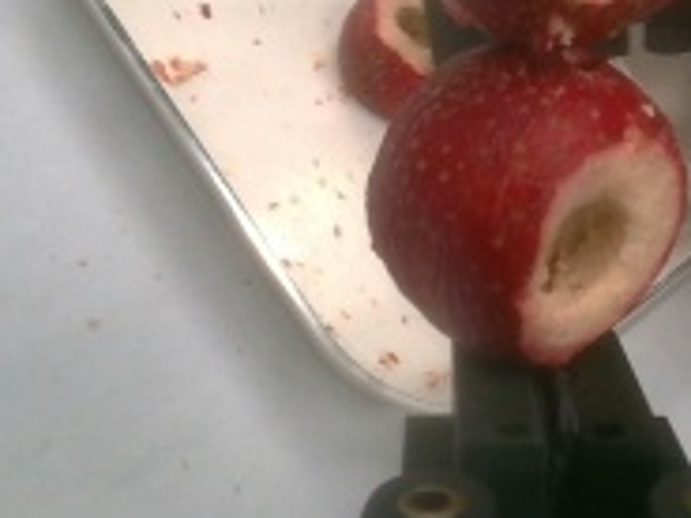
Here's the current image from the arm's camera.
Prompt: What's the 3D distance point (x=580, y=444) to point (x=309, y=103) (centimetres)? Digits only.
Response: 12.0

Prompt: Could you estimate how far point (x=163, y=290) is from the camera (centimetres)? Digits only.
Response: 15.4

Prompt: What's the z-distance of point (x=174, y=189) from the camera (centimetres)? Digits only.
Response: 16.3

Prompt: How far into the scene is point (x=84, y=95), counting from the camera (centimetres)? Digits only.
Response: 16.5

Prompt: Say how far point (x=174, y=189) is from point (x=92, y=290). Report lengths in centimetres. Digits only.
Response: 2.7

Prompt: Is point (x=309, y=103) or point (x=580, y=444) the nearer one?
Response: point (x=580, y=444)

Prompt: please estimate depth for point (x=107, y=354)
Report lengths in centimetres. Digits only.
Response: 14.5

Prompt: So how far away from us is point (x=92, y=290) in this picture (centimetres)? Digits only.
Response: 14.9

